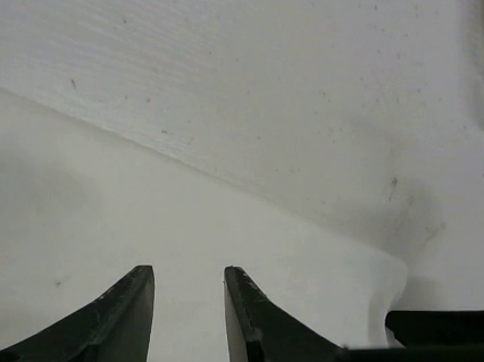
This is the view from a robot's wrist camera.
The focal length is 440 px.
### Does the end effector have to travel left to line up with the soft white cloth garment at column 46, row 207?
Yes

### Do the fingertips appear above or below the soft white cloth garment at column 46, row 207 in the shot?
Below

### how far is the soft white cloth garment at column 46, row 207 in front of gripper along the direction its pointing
6.2 centimetres

